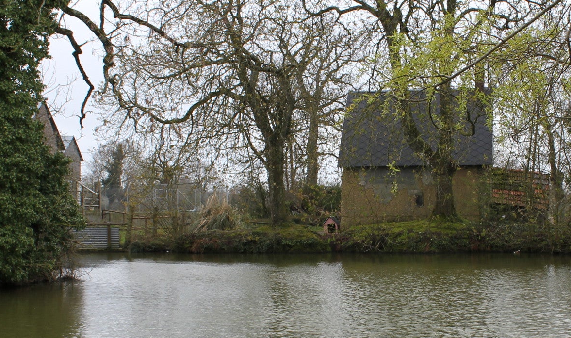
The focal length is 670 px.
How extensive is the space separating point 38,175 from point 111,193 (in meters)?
31.4

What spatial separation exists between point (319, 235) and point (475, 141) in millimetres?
5462

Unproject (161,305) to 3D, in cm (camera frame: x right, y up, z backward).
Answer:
(-167, -184, -909)

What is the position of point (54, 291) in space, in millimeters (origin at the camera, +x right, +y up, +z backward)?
(-3699, -1964, -10883)

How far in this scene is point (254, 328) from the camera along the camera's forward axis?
23.9 ft

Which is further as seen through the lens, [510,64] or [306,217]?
[306,217]

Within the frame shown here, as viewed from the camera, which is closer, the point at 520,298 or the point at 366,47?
the point at 520,298

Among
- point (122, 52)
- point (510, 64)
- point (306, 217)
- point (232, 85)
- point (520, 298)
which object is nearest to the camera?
point (510, 64)

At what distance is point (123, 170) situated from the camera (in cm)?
1800

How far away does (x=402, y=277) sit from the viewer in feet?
37.4

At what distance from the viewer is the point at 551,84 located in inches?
217

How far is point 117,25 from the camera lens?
37.0 ft

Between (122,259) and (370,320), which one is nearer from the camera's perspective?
(370,320)

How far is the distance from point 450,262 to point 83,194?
53.4ft

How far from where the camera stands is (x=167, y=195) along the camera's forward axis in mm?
17290

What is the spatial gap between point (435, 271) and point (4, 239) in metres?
7.34

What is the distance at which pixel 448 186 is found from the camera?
1716 centimetres

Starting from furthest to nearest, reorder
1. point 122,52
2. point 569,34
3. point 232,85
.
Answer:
1. point 232,85
2. point 122,52
3. point 569,34

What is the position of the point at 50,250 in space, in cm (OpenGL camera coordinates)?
(-398, -139, -1153)

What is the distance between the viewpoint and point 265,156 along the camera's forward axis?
55.5ft

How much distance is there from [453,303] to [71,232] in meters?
7.07

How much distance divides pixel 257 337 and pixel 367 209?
39.1 ft

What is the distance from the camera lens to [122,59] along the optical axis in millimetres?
13209
